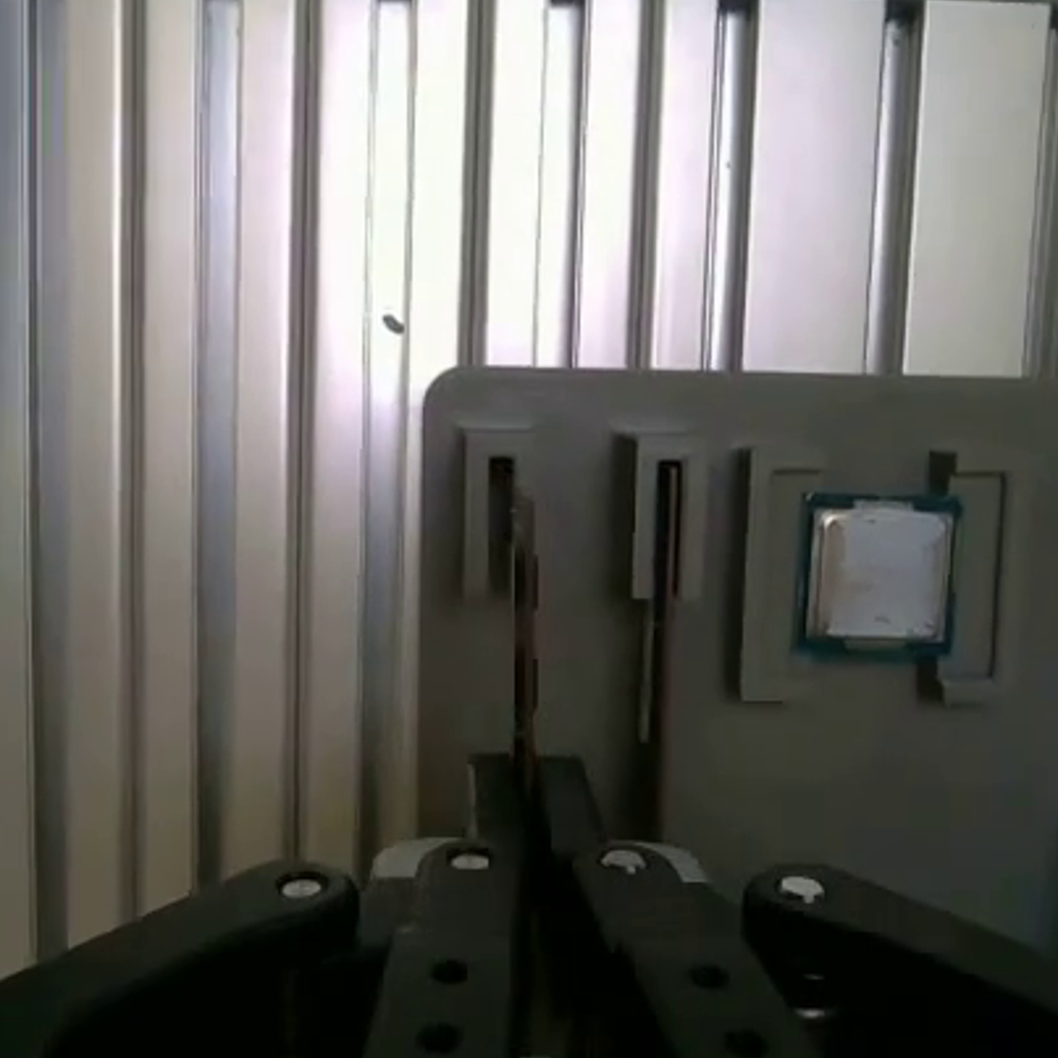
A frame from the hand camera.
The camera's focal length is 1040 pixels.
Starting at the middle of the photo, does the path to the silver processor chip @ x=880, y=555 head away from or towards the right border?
Towards

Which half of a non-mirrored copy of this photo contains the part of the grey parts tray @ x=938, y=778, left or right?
Right

